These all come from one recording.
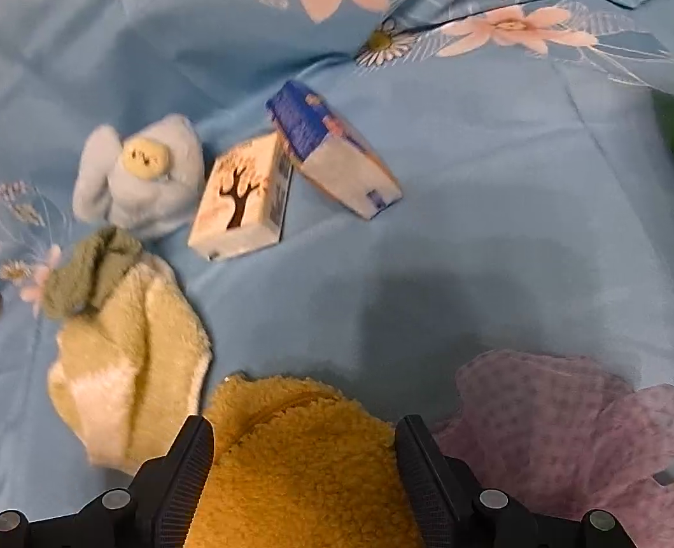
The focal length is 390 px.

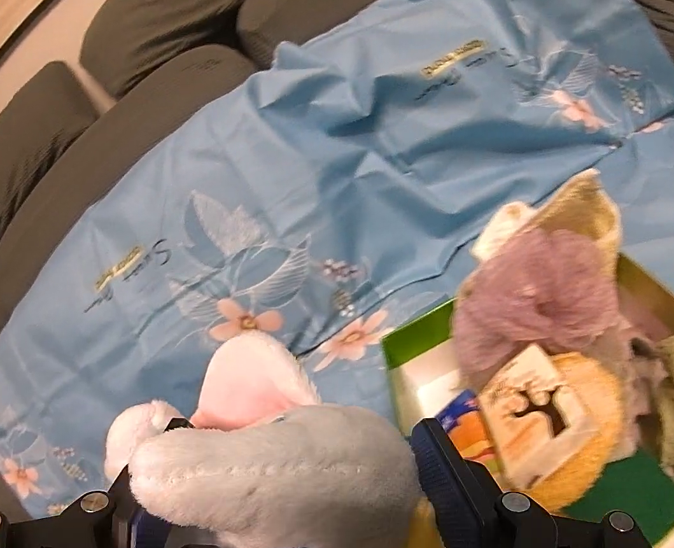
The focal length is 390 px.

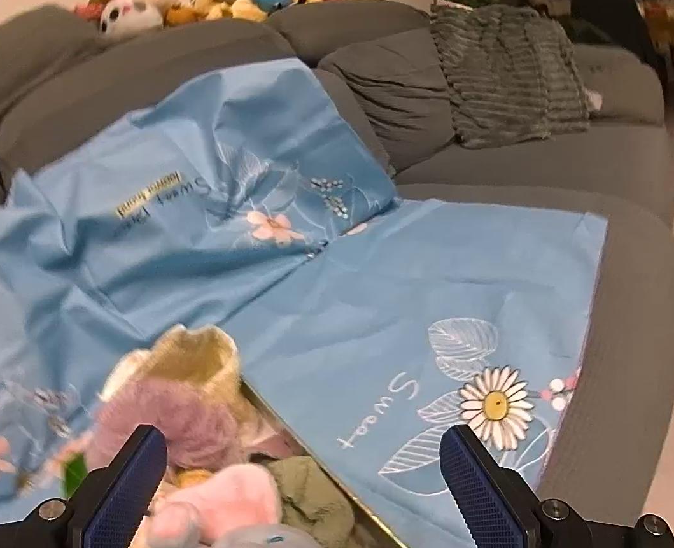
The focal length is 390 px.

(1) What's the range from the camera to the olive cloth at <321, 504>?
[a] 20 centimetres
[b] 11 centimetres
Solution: a
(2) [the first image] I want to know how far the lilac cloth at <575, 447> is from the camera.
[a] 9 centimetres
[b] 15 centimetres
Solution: a
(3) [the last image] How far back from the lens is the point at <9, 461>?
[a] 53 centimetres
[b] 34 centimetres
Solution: b
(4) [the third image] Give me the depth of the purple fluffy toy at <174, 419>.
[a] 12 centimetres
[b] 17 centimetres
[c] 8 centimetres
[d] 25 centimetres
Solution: d
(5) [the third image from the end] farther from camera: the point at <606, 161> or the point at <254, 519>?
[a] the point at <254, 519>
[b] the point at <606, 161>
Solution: b
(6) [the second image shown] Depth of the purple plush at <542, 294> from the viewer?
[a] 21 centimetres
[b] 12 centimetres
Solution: a
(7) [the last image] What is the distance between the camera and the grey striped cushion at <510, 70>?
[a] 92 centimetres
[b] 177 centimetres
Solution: a
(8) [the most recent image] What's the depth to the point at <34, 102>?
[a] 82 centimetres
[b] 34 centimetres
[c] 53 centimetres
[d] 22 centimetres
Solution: c
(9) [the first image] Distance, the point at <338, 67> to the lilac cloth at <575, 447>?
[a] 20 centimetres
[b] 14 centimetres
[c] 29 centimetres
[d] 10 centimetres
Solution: c
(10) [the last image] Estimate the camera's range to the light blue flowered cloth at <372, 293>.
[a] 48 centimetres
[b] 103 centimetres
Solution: a
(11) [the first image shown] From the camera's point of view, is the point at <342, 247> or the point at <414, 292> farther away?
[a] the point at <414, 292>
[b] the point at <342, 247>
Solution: b
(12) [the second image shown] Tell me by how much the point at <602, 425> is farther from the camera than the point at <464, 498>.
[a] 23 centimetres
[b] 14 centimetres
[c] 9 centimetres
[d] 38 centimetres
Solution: c
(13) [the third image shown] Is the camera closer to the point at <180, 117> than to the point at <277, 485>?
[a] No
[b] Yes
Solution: a
